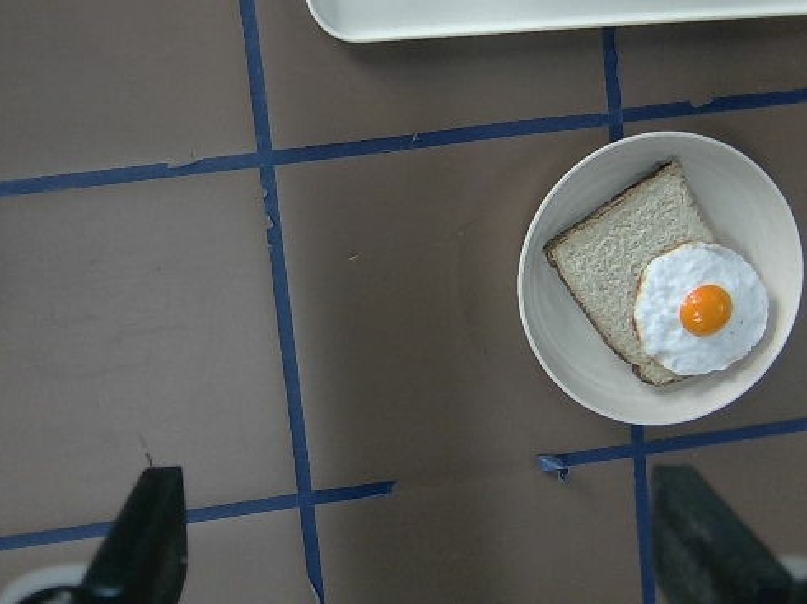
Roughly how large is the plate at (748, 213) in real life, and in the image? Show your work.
True size ≈ 20.1 cm
Edge pixels: (660, 132), (660, 423)
Size in the image = 423 - 132 = 291 px
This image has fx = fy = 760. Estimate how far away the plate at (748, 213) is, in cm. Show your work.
Distance from the camera = focal length × true size / size in the image = 760 × 20.1 / 291 = 52.5 cm
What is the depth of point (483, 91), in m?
0.518
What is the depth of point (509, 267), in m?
0.530
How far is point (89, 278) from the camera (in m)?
0.509
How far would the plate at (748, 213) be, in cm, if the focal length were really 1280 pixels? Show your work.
Distance from the camera = focal length × true size / size in the image = 1280 × 20.1 / 291 = 88.4 cm
